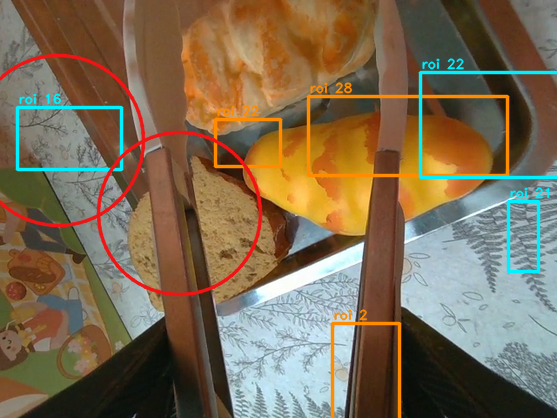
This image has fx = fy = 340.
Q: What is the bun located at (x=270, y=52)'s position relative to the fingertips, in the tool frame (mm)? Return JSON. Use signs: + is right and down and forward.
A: {"right_mm": -7, "down_mm": -67, "forward_mm": 95}
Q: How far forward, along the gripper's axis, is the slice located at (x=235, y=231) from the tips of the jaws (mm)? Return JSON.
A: {"estimate_mm": 112}
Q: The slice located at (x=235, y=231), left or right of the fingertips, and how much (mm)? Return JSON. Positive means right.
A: {"right_mm": -30}
